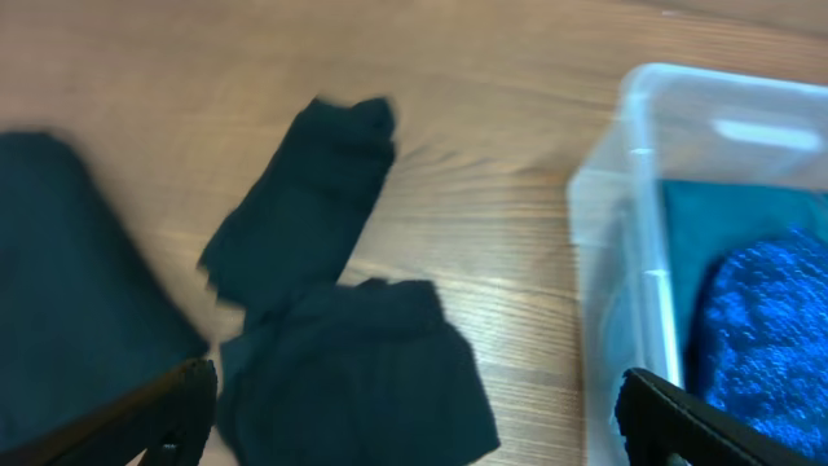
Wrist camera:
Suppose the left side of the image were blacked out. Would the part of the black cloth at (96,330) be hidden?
Yes.
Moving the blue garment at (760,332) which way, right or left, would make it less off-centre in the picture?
Left.
